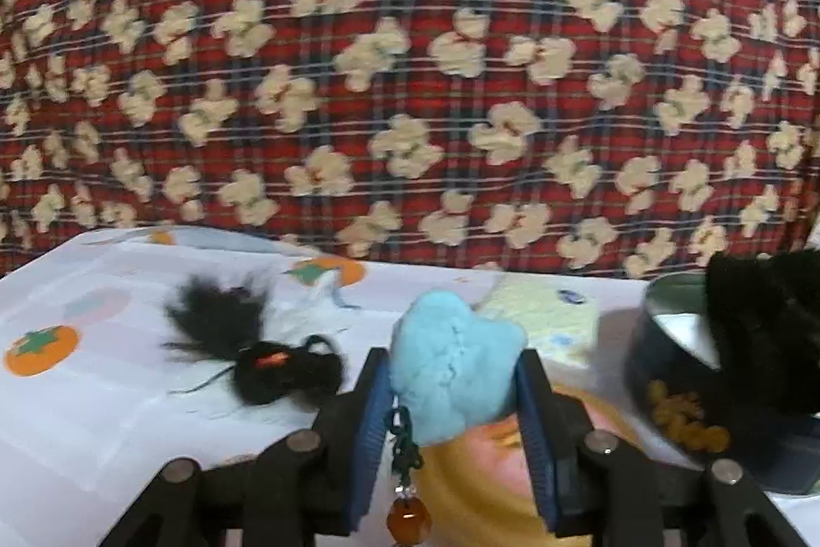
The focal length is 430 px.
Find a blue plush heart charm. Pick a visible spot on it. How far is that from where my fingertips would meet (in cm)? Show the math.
Where the fingertips would meet: at (451, 365), depth ≈ 13.1 cm
Blue plush heart charm: at (454, 357), depth ≈ 11.1 cm
Forward = object depth - fingertip depth = 11.1 - 13.1 = -2.0 cm
Right of the fingertips ≈ 0.1 cm
Down from the fingertips ≈ -0.7 cm
Total distance = √(forward² + right² + down²) = √((-2.0)² + 0.1² + (-0.7)²) = 2.1 cm
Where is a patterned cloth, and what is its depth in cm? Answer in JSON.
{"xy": [438, 21], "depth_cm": 40.7}
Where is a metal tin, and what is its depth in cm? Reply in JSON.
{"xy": [674, 380], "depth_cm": 25.2}
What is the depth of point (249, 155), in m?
0.449
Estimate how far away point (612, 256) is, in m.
0.548
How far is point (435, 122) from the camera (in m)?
0.451
